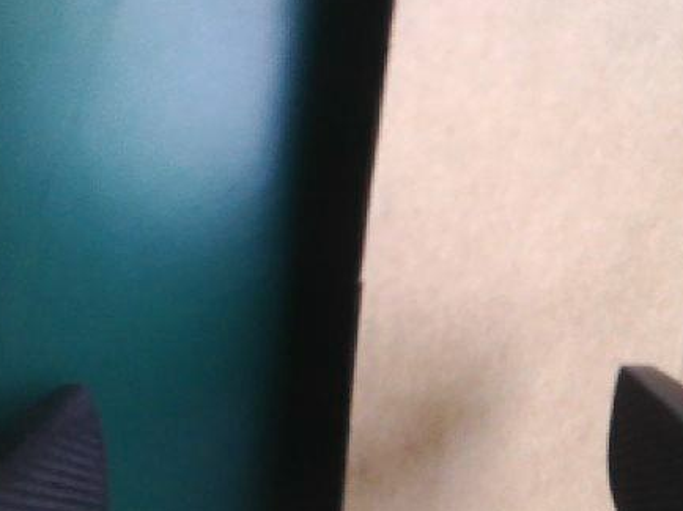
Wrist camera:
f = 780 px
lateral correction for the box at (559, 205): Right: 36 millimetres
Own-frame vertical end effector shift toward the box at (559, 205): Up
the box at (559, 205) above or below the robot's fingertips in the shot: Above
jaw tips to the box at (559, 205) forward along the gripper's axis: 30 millimetres
